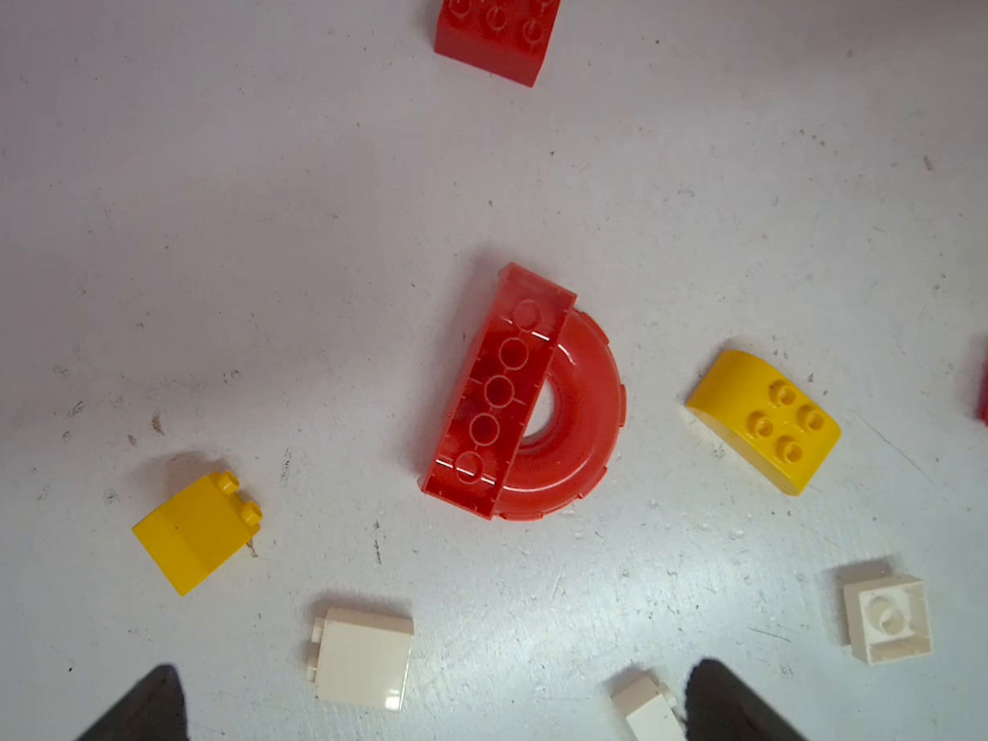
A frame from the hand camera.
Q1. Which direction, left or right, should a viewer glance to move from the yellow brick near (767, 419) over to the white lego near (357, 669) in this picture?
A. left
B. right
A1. A

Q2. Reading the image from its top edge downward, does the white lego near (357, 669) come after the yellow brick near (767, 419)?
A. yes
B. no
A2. A

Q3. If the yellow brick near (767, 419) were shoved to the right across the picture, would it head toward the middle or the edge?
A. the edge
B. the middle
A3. A

